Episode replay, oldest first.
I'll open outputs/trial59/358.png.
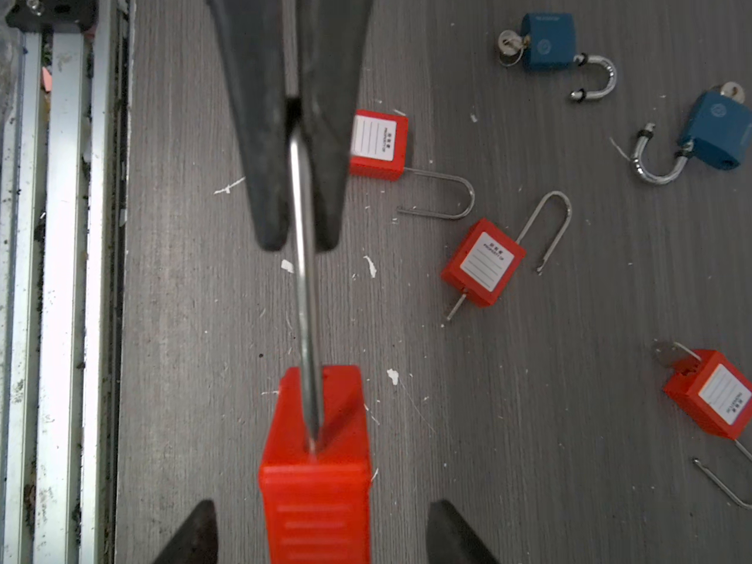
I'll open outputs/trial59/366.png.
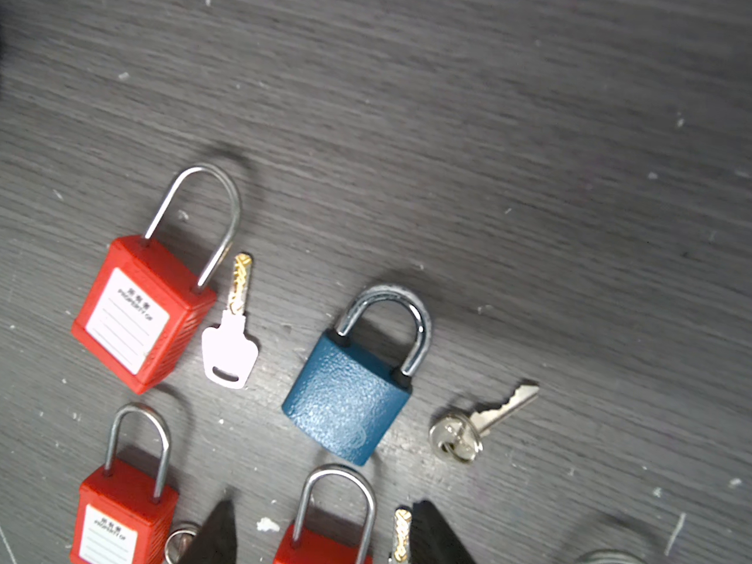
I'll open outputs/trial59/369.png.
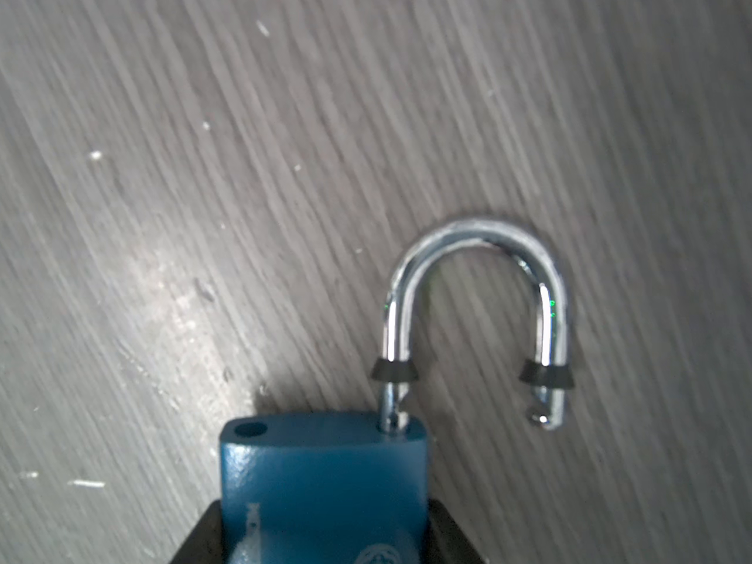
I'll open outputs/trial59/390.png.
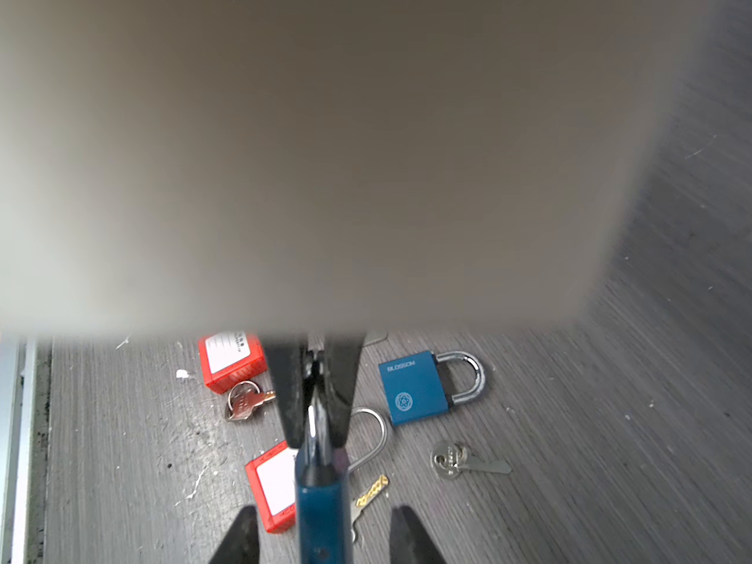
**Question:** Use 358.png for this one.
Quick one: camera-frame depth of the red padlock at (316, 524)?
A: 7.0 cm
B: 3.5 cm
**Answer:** A: 7.0 cm

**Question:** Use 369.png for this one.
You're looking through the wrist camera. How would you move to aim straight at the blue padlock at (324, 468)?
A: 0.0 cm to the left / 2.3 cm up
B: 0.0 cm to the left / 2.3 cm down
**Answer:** A: 0.0 cm to the left / 2.3 cm up

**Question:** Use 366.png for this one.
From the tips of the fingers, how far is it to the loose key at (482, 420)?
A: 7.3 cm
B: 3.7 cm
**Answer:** A: 7.3 cm

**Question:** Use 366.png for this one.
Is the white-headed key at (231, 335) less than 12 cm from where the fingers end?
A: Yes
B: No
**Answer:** A: Yes

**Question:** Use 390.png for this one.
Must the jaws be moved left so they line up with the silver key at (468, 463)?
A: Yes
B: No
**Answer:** B: No

